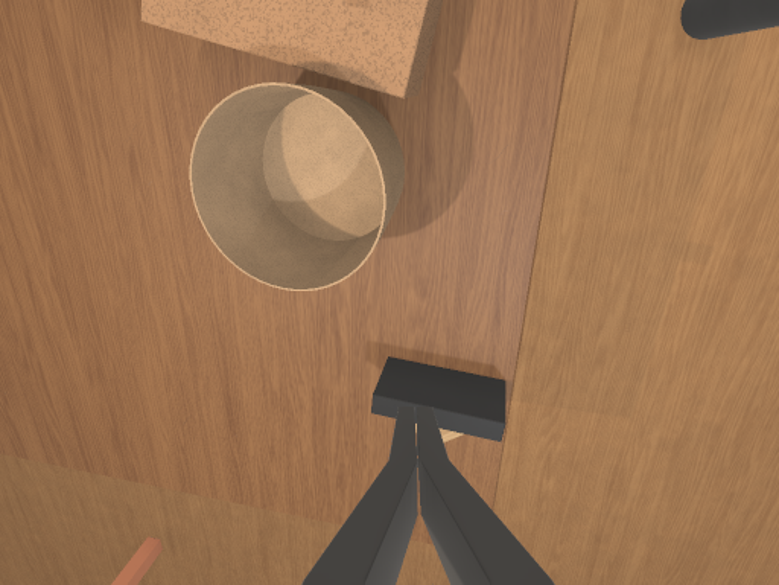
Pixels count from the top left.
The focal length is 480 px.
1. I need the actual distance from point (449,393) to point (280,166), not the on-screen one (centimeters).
24.4cm
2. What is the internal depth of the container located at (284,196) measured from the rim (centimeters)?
9.4cm
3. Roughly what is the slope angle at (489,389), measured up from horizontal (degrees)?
90°
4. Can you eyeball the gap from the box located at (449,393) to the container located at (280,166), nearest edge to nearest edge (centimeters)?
11.6cm
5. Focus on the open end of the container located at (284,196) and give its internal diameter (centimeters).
13.3cm
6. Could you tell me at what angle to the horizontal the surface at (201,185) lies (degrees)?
88°
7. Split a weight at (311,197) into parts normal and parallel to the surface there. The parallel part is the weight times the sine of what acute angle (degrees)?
0°
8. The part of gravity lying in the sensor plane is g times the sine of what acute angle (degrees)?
27°
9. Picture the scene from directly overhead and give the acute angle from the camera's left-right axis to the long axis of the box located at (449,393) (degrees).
6°
